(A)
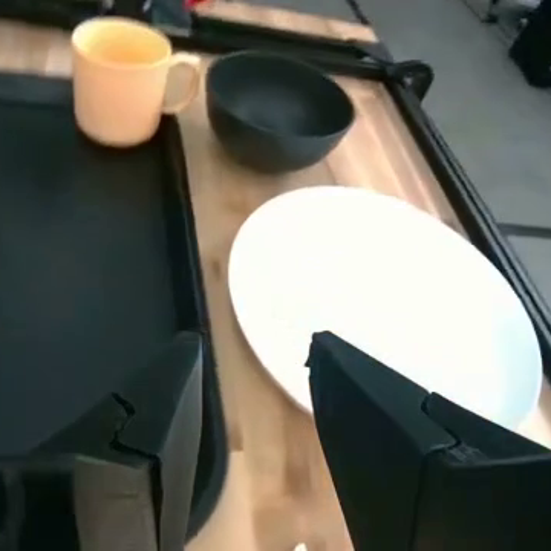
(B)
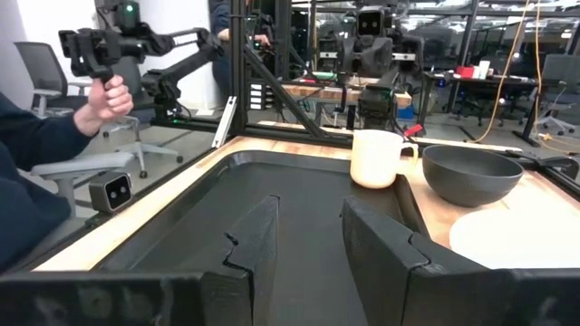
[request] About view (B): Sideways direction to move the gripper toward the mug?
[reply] right
